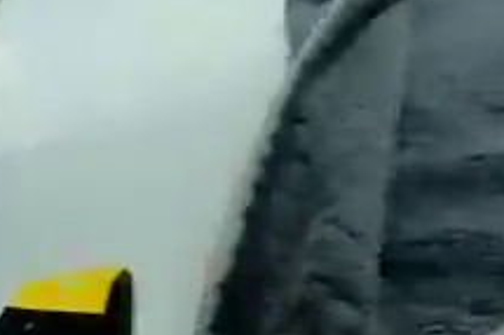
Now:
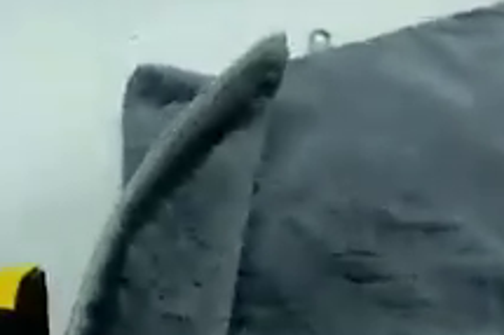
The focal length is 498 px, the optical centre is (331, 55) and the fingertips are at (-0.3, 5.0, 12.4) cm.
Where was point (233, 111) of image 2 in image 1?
out of view
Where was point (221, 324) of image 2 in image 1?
[384, 143]
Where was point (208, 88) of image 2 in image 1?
out of view
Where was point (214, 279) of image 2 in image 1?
[376, 113]
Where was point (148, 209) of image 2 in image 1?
[318, 67]
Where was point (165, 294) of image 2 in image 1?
[335, 124]
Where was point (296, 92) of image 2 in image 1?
out of view
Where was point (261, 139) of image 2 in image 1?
[410, 18]
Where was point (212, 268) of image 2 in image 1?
[374, 105]
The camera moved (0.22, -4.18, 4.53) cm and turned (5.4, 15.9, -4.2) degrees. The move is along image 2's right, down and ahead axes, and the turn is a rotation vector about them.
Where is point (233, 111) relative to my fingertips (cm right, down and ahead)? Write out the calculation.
Match in image 1: out of view, so can't triangulate
Depth by eye ≈ 27.3 cm
Right of the camera = (x - centre x) · depth / focal length = (233 - 331) · 27.3 / 498 = -5.4 cm
Down from the camera = (y - centre y) · depth / focal length = (111 - 55) · 27.3 / 498 = 3.1 cm
Offset = (right, down, depth) - fingertips = (-5.4, 3.1, 27.3) - (-0.3, 5.0, 12.4) = (-5.1, -1.9, 14.9) cm
Between the fingers? no
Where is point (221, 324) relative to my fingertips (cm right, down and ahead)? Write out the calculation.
Match in image 1: (384, 143)
Lens distortion: too large to triangulate
Depth by eye ≈ 16.1 cm
Right of the camera ≈ -4.0 cm
Down from the camera ≈ 9.9 cm
Offset = (right, down, depth) - fingertips = (-4.0, 9.9, 16.1) - (-0.3, 5.0, 12.4) = (-3.7, 4.9, 3.7) cm
Between the fingers? no
